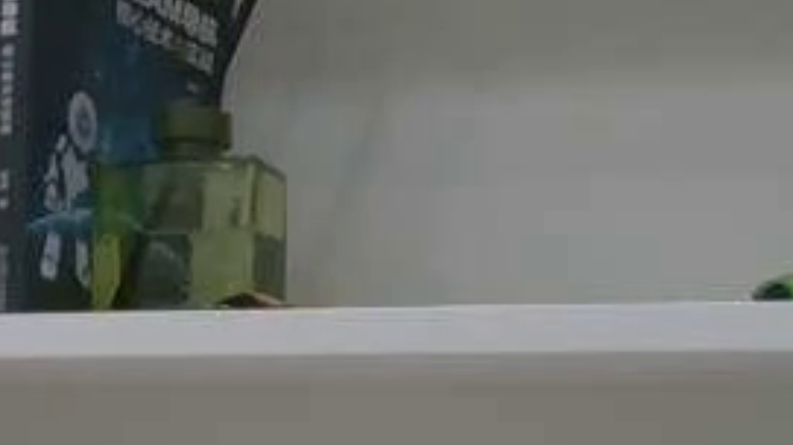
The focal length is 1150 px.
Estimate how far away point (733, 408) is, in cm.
63.7
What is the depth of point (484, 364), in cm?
48.5
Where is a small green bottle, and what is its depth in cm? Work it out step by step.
Pixel: (188, 221)
Endpoints: (95, 204), (285, 204)
Apparent span = 285 − 95 = 190 px
Real span ≈ 9.7 cm
Depth = focal length × real span / apparent span = 1150 × 9.7 / 190 = 58.7 cm
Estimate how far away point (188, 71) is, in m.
0.663
